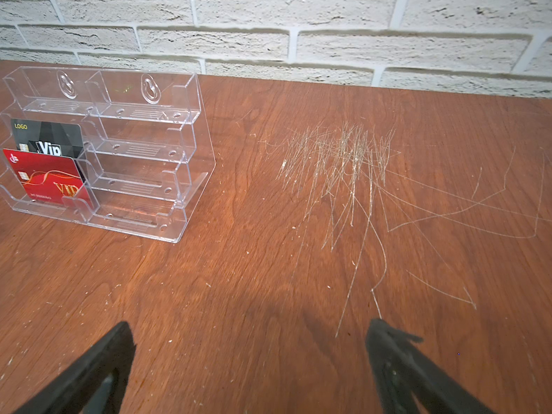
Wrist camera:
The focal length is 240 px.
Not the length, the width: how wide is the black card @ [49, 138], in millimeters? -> 30mm
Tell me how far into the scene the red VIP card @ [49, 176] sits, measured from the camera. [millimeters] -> Estimated at 227mm.
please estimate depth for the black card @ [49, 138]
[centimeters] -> Depth: 21.5cm.
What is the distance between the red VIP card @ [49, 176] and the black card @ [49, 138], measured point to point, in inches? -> They're about 1.4in apart.
